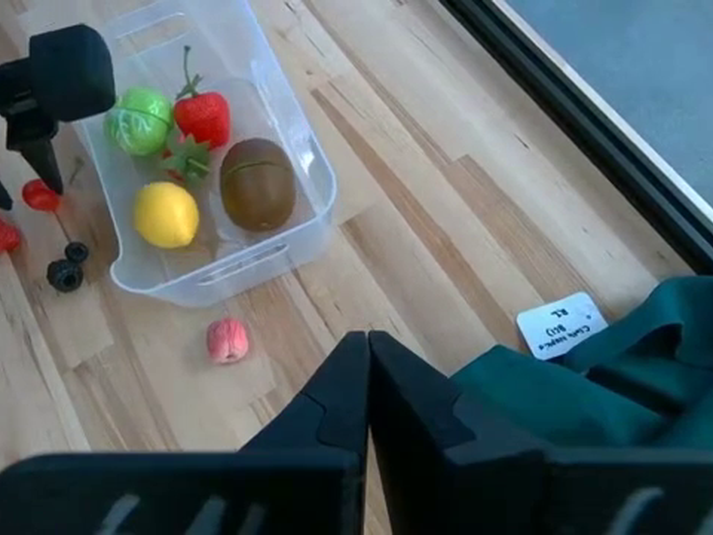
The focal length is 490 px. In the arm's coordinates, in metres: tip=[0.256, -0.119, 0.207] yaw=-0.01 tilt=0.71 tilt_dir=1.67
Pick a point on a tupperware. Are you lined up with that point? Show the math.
Tupperware: at (288, 244)
Where the gripper would land if lowered vertically: (368, 413)
Gap right in the image ≈ -0.051 m
Gap up in the image ≈ 0.106 m
Image right, in the arm's axes = (cos(yaw), sin(yaw)) = (cos(-0.01), sin(-0.01)) = (1.000, -0.010)
Image up, in the arm's axes = (-sin(yaw), cos(yaw)) = (0.010, 1.000)
Move = gap right × image right + gap up × image up = -0.051 × (1.000, -0.010) + 0.106 × (0.010, 1.000) = (-0.050, 0.107) m
Target = tip + move = (0.256, -0.119) + (-0.050, 0.107) = (0.206, -0.012) m
Length of the move = √((-0.050)² + 0.107²) = 0.118 m
Lined up (within 0.02 m)? 0.118 ≥ 0.02, so no
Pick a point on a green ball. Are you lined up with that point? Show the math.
Green ball: at (140, 121)
Where the gripper would land if lowered vertically: (368, 413)
Gap right in the image ≈ -0.163 m
Gap up in the image ≈ 0.203 m
Image right, in the arm's axes = (cos(yaw), sin(yaw)) = (cos(-0.01), sin(-0.01)) = (1.000, -0.010)
Image up, in the arm's axes = (-sin(yaw), cos(yaw)) = (0.010, 1.000)
Move = gap right × image right + gap up × image up = -0.163 × (1.000, -0.010) + 0.203 × (0.010, 1.000) = (-0.161, 0.205) m
Target = tip + move = (0.256, -0.119) + (-0.161, 0.205) = (0.095, 0.086) m
Length of the move = √((-0.161)² + 0.205²) = 0.261 m
Lined up (within 0.02 m)? 0.261 ≥ 0.02, so no
